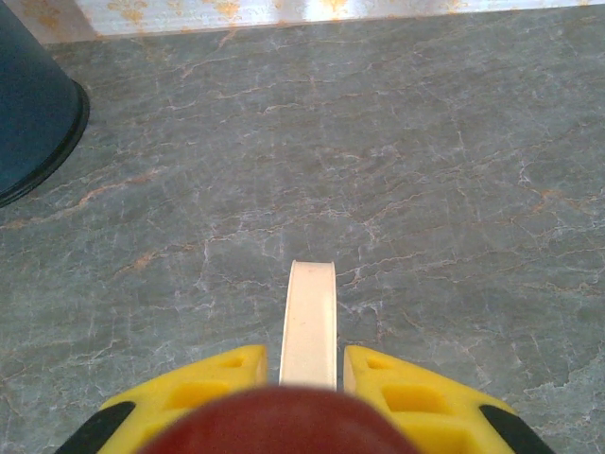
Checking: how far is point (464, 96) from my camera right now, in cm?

I'd say 37.8 cm.

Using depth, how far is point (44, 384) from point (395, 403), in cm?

Roughly 33.2 cm.

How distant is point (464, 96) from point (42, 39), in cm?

It's about 61.1 cm.

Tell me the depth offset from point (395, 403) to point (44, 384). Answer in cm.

Point (44, 384) sits 22.1 cm further back.

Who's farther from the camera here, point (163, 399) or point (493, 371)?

Point (493, 371).

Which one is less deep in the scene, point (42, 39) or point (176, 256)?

Closer: point (176, 256)

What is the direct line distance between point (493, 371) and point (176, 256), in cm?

It comes to 27.1 cm.

